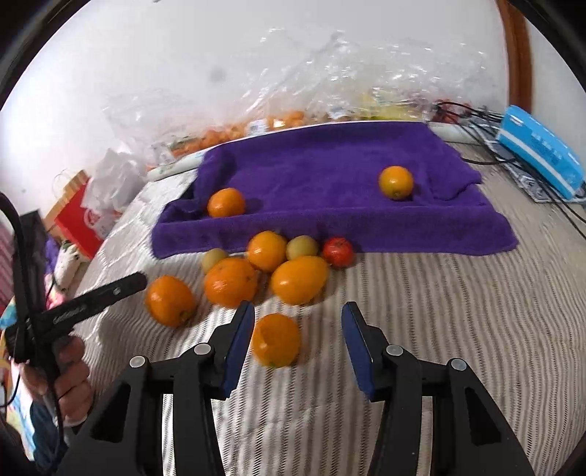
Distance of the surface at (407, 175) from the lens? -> roughly 0.189m
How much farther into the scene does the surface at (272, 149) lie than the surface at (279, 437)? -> roughly 0.226m
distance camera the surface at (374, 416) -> roughly 0.099m
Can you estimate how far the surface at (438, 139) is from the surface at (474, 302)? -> roughly 0.202m
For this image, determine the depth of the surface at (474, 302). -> roughly 0.125m
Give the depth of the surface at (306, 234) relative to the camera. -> roughly 0.183m
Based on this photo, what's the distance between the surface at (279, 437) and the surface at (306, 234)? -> roughly 0.151m
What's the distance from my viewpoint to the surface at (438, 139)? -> roughly 0.215m
